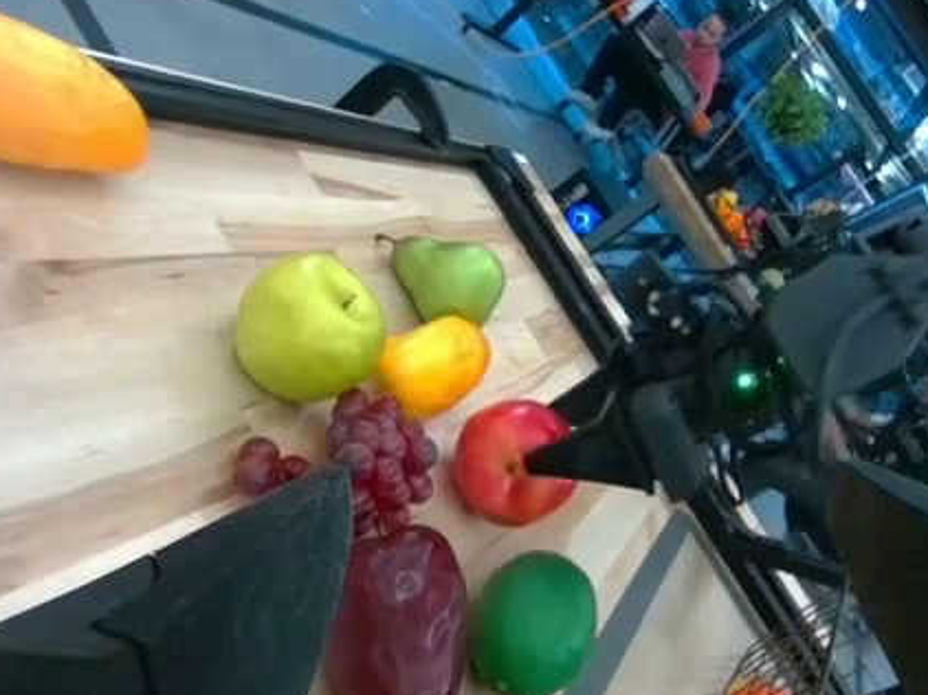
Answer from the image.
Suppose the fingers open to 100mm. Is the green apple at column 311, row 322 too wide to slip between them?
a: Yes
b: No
b
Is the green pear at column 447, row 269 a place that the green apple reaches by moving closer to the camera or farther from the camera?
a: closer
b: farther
b
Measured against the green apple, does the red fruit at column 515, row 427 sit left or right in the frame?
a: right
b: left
a
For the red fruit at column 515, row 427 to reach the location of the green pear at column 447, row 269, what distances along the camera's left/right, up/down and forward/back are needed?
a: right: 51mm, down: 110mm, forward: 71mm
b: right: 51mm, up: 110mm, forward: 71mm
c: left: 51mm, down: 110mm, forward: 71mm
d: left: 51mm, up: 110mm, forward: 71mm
d
